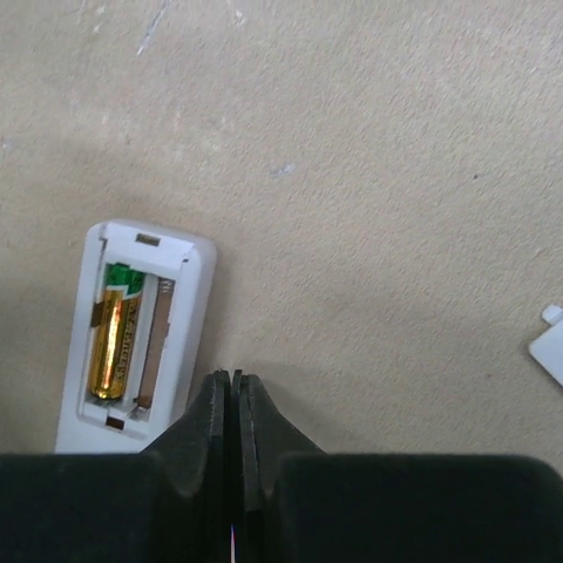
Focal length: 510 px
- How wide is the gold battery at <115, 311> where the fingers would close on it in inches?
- 0.5 inches
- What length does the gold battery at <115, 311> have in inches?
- 1.6 inches
